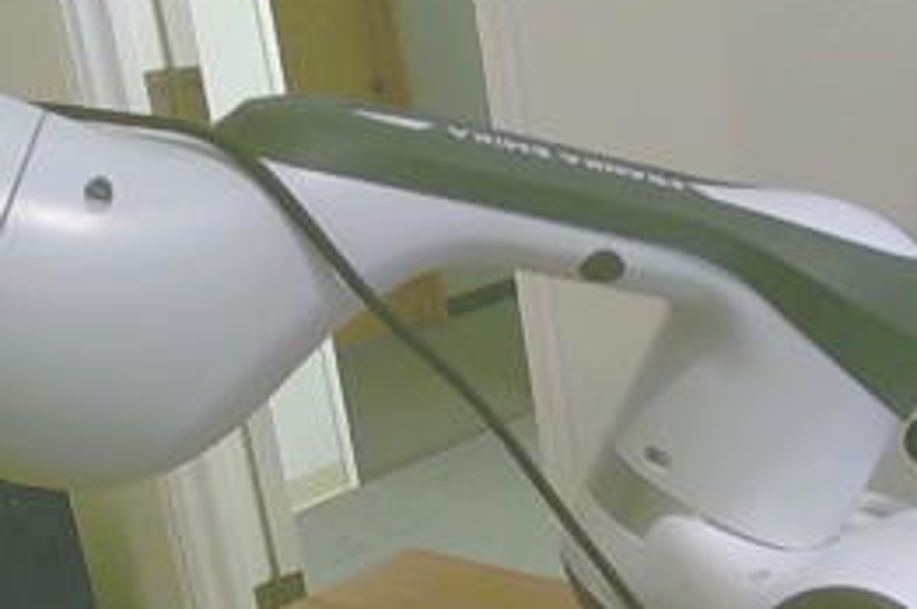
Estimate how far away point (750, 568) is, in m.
0.445
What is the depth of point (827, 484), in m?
0.472
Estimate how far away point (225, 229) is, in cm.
38.6
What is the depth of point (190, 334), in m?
0.385
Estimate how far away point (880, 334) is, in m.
0.452
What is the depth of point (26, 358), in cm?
36.8
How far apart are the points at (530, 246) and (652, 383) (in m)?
0.085
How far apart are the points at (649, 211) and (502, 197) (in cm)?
4.8
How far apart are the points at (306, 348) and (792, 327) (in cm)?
15.8
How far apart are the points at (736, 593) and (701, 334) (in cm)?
9.0
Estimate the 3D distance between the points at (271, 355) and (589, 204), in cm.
10.8
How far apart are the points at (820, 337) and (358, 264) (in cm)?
15.4
